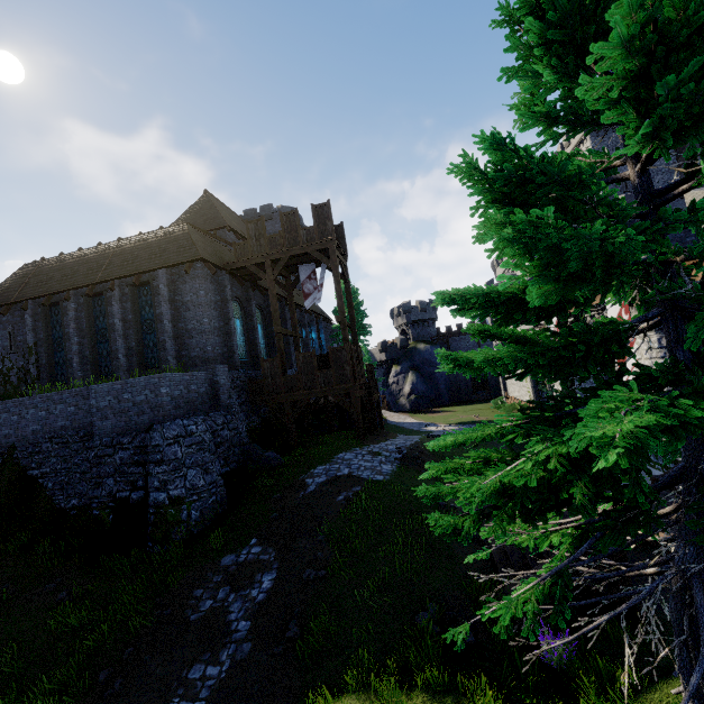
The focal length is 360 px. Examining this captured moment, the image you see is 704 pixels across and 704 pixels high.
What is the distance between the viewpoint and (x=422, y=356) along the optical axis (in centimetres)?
5792

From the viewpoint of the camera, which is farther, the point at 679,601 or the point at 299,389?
the point at 299,389

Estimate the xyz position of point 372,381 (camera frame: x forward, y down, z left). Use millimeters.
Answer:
(25229, 2056, -1439)

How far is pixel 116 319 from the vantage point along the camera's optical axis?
773 inches

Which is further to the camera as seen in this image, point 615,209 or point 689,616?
point 689,616

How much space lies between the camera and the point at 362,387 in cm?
2059

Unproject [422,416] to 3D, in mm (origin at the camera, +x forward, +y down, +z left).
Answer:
(47201, 8412, -9322)

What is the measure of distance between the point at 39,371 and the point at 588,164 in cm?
2683

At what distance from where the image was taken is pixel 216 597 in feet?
31.3

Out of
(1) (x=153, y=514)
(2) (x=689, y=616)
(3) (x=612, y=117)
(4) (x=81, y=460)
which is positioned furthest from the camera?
(4) (x=81, y=460)

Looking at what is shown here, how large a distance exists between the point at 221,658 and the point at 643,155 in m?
11.3

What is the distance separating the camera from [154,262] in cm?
1952

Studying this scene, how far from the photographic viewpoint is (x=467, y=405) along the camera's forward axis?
161 ft

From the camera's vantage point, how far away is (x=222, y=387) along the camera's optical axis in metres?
17.6

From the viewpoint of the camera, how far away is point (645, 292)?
4.35 metres

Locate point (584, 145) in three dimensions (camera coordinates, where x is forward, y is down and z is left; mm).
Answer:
(53235, -30658, -34549)

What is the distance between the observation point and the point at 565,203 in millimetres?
3359

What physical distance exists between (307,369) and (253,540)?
9821 mm

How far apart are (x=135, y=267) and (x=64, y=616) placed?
16007 mm

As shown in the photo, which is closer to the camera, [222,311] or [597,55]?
[597,55]

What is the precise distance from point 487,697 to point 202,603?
7255 millimetres

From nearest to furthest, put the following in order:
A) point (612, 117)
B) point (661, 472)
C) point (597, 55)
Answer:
point (597, 55) < point (612, 117) < point (661, 472)

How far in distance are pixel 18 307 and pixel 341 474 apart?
73.1 ft
